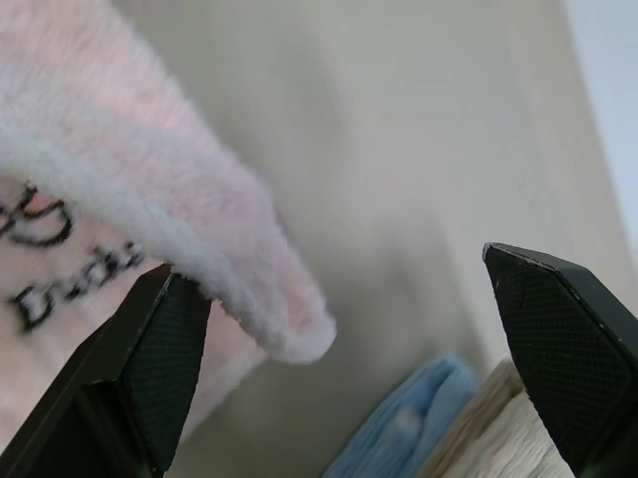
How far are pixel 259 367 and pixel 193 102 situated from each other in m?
0.09

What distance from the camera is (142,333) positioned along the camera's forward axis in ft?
0.21

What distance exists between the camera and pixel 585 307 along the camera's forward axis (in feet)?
0.22

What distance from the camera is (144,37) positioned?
0.12 metres

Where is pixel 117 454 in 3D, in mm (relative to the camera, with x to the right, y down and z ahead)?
(-31, 34, 61)

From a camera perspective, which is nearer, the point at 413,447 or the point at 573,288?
the point at 573,288

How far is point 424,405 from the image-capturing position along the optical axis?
6.78 inches

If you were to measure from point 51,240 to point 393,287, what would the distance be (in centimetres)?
14.8

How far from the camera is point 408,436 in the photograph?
160mm

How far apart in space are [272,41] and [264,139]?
0.151 feet

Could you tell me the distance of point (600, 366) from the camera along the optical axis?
63mm

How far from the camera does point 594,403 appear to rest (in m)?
0.06

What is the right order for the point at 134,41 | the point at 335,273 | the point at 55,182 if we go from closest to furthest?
the point at 55,182 < the point at 134,41 < the point at 335,273

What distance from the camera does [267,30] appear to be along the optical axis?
0.17m

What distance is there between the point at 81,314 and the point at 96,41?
75mm

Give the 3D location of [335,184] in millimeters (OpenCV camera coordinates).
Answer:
(10, -25, 182)

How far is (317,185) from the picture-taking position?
174 millimetres

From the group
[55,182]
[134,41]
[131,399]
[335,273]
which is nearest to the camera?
[131,399]

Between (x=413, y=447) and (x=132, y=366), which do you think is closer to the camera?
(x=132, y=366)

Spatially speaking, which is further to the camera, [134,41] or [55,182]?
[134,41]

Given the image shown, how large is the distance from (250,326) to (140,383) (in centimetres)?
3.7

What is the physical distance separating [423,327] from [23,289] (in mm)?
178

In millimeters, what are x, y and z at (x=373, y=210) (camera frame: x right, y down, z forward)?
(30, -14, 198)
